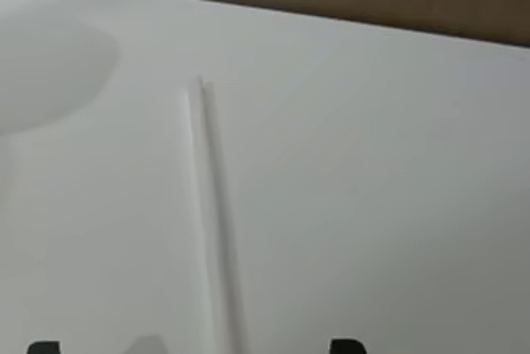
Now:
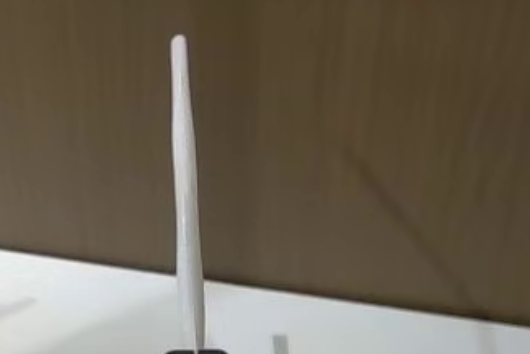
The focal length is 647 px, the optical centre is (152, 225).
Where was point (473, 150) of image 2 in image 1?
out of view
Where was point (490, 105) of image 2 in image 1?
out of view
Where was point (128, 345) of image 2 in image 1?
[16, 46]
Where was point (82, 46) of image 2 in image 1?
out of view
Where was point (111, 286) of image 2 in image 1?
out of view
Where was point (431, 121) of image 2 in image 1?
out of view
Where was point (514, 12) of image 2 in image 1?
out of view
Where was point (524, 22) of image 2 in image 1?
out of view
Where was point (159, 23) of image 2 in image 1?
out of view
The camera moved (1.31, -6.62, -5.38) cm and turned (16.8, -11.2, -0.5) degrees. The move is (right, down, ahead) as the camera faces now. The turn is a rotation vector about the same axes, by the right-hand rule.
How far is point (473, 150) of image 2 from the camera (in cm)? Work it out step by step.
Same point in image 1: out of view, so can't triangulate
Depth by eye ≈ 35.7 cm
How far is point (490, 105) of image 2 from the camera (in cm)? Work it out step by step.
Same point in image 1: out of view, so can't triangulate
Depth by eye ≈ 34.2 cm
